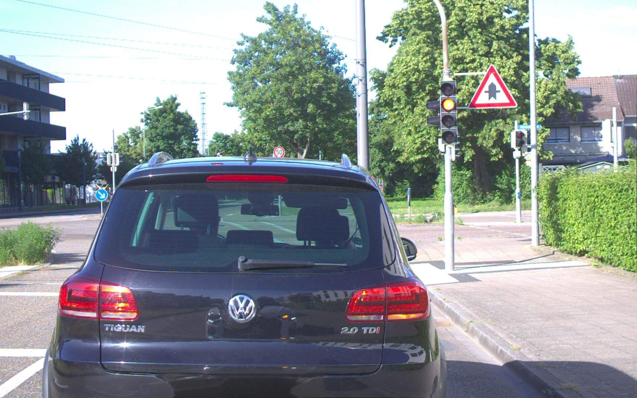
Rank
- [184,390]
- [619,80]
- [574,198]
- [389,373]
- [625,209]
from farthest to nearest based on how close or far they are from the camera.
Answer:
[619,80] → [574,198] → [625,209] → [389,373] → [184,390]

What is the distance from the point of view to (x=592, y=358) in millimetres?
9449

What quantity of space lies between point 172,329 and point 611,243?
15.3 m

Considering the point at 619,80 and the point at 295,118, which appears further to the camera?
the point at 619,80

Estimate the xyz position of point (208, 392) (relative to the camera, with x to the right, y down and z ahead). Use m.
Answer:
(-0.44, 0.81, 4.69)

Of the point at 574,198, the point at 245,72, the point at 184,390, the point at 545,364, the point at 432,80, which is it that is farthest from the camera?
the point at 245,72

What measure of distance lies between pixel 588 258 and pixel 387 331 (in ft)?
52.5

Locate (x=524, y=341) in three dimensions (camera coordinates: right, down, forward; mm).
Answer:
(1928, 1347, 10543)

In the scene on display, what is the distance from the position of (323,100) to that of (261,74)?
441cm

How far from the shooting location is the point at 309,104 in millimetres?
67306

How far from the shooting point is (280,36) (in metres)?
68.7

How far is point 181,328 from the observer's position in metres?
4.67

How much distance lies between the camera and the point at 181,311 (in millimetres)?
4631

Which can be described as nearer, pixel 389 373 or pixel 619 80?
pixel 389 373

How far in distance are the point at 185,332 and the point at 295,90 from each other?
6164 centimetres

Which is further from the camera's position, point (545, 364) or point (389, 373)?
point (545, 364)

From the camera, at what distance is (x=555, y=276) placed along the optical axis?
697 inches

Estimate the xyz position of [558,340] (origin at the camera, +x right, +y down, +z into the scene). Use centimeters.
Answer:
(225, 134, 1056)

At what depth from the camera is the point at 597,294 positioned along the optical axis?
47.5 ft

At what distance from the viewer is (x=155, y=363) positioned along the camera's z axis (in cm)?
462

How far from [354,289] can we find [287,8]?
64.0m

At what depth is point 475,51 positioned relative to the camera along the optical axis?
4873 centimetres

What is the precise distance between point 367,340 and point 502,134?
45.1 metres
